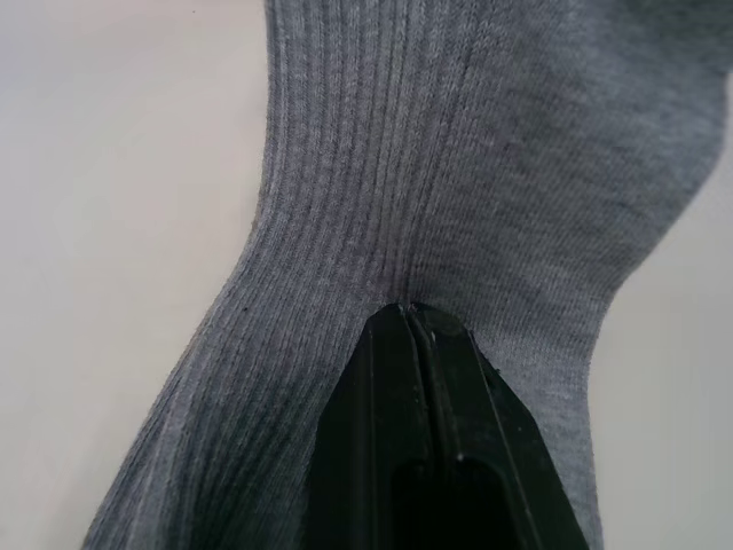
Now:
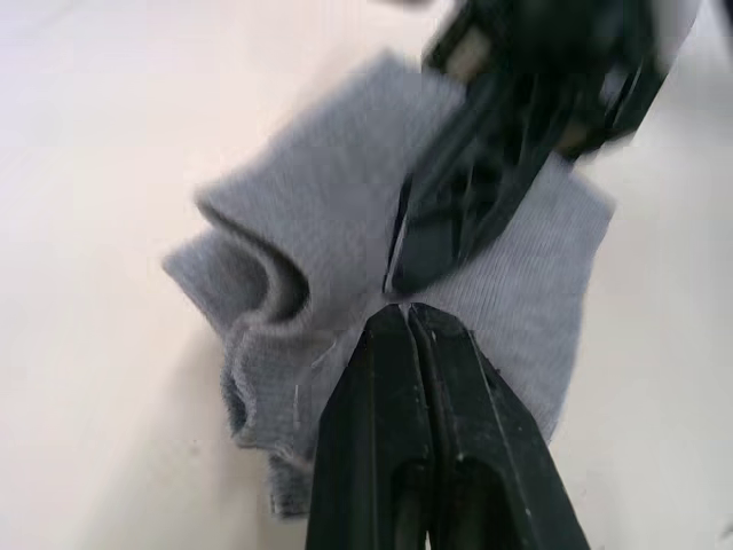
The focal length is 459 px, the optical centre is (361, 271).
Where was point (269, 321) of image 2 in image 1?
moved
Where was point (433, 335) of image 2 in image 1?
on the gripper
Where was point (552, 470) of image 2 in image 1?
on the gripper
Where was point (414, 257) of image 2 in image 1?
moved
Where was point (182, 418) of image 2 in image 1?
out of view
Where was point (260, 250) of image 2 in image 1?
moved
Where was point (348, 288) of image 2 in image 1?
moved
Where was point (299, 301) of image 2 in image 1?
moved
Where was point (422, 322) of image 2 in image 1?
on the gripper
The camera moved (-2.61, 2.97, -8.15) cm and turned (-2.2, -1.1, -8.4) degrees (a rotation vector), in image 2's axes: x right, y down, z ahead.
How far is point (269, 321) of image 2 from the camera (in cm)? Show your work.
Match in image 1: it moved, so can't triangulate
Depth ≈ 8.4 cm
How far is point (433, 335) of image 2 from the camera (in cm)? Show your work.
Match in image 1: it moves with the camera, so can't triangulate
Depth ≈ 7.8 cm
